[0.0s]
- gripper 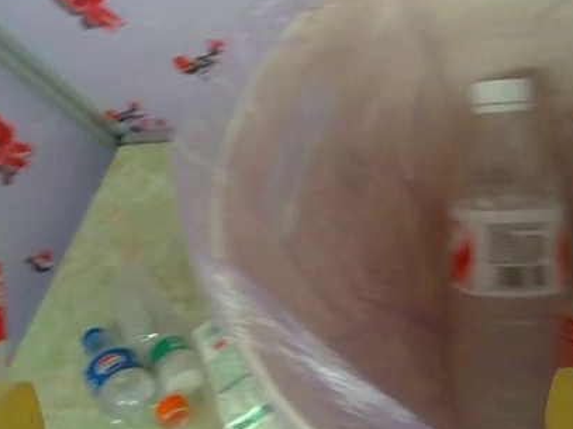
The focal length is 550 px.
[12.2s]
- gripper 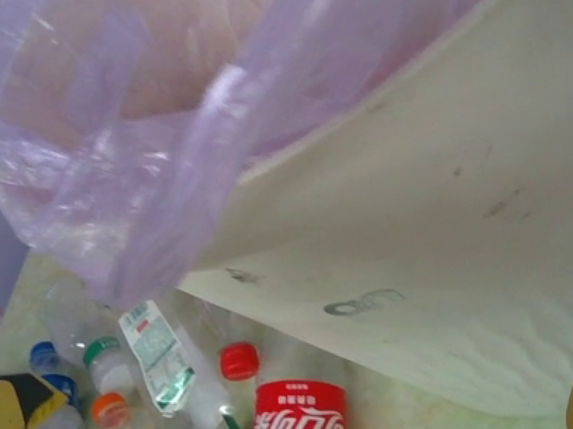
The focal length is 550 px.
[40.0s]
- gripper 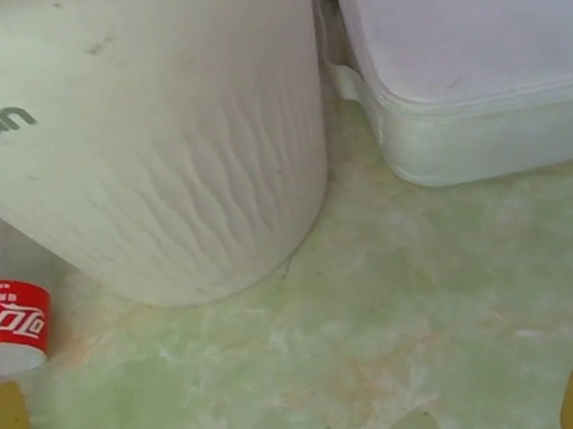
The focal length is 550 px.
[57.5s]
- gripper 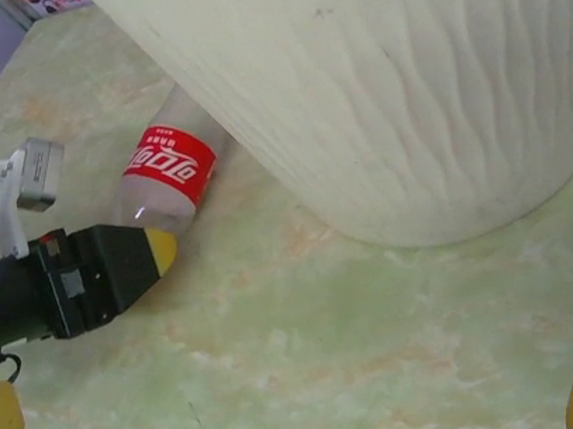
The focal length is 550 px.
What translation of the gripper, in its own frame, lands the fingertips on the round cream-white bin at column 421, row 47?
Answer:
right 0.049 m, then up 0.035 m, then forward 0.135 m
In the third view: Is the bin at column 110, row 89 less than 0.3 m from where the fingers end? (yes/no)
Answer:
yes
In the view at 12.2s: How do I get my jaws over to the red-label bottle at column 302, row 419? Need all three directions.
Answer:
right 0.010 m, then down 0.205 m, then forward 0.183 m
